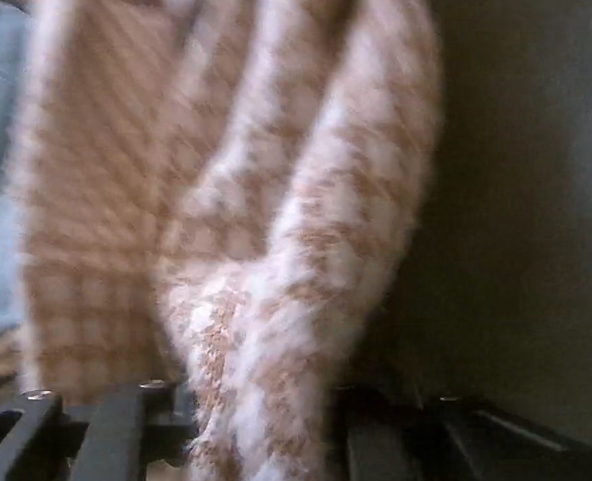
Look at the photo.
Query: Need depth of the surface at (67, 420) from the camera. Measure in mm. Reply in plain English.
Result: The camera sees the surface at (67, 420) at a depth of 84 mm.
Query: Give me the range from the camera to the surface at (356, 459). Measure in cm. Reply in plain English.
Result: The surface at (356, 459) is at a depth of 7.2 cm.
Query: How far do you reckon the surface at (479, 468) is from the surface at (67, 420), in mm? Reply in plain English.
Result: The segment joining the surface at (479, 468) and the surface at (67, 420) has a length of 72 mm.
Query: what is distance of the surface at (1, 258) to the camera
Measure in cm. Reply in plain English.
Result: In this image, the depth of the surface at (1, 258) is roughly 59.7 cm.
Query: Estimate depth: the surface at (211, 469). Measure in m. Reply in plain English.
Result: The range from the camera to the surface at (211, 469) is 0.085 m.
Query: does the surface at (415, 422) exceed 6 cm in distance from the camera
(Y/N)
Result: Y
